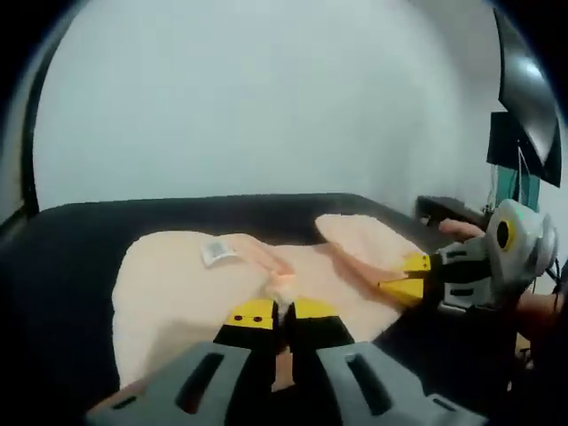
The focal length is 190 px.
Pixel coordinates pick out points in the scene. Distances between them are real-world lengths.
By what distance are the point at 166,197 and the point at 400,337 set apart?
1.815ft

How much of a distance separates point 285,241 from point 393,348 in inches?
8.77

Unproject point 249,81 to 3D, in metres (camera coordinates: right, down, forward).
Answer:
(-0.104, -0.348, 0.403)

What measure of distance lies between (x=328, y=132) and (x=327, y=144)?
39 millimetres

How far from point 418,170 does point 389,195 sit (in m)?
0.275

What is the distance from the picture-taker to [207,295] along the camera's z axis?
14.2 cm

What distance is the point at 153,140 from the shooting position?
0.353 meters

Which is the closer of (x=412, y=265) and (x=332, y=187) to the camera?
(x=412, y=265)

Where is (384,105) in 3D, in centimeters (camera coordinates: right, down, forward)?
(37.3, -41.8, 57.8)

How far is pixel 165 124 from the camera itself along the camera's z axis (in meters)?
0.354

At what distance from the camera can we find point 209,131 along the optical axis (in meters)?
0.417

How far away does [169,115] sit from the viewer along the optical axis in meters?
0.350

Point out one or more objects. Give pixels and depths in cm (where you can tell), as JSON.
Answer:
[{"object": "screen", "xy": [515, 142]}, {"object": "peach towel", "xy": [177, 284], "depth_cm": 14.6}, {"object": "white label", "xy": [217, 251]}, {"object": "plain white wall", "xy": [266, 98], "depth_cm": 44.2}, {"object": "black table", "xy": [62, 266]}]

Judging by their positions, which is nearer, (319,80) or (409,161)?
(319,80)

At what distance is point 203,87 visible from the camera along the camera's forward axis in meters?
0.359

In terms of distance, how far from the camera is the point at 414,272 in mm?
152

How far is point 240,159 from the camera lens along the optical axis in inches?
19.08

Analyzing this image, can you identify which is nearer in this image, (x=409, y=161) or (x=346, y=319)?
(x=346, y=319)
